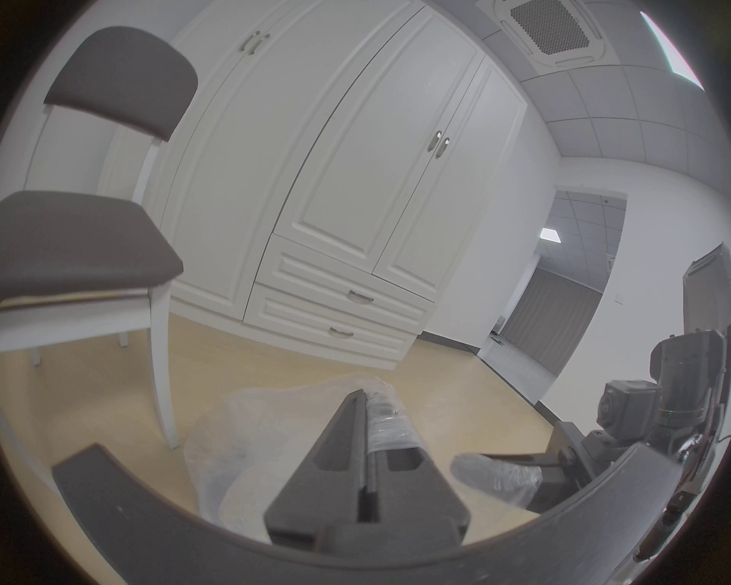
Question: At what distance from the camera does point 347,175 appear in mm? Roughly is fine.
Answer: Its depth is about 612mm.

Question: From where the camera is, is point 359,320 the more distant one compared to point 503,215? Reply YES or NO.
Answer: NO

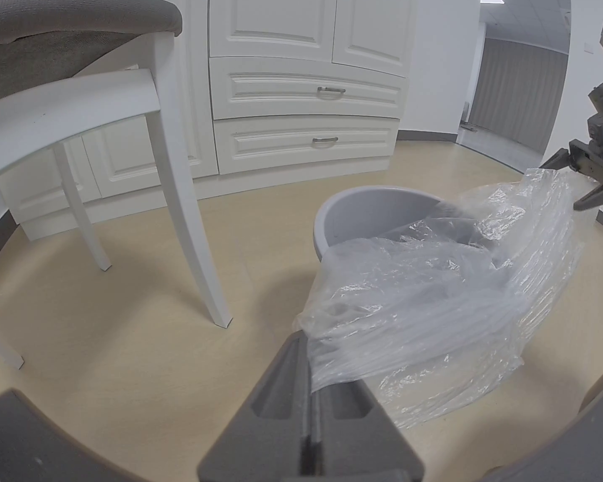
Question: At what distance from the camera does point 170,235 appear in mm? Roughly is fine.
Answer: Its depth is about 560mm.

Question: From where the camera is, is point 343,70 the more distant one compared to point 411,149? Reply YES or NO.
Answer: NO

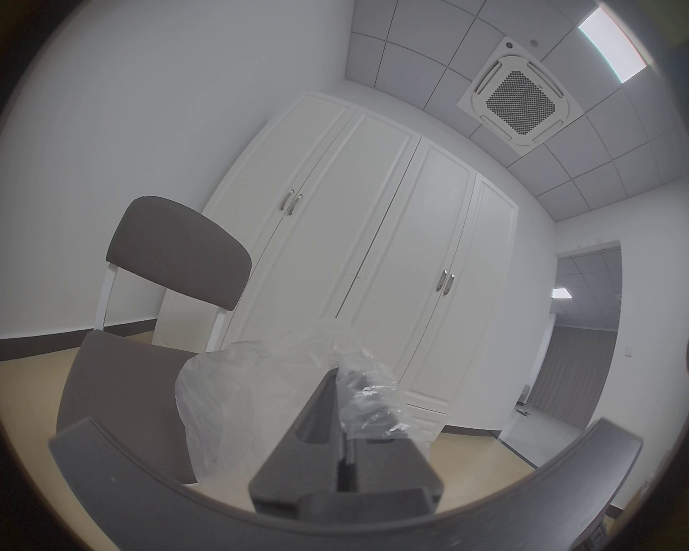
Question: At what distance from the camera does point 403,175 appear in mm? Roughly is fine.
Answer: Its depth is about 832mm.

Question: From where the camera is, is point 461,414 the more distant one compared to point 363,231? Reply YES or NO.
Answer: YES

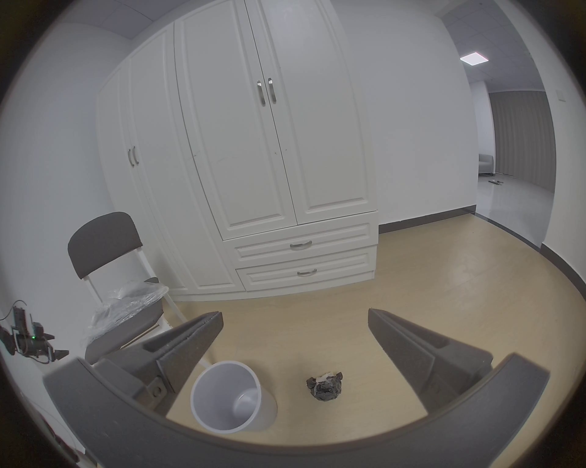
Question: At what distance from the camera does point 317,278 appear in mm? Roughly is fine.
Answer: Its depth is about 887mm.

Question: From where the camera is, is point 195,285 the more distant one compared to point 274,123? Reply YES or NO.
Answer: YES

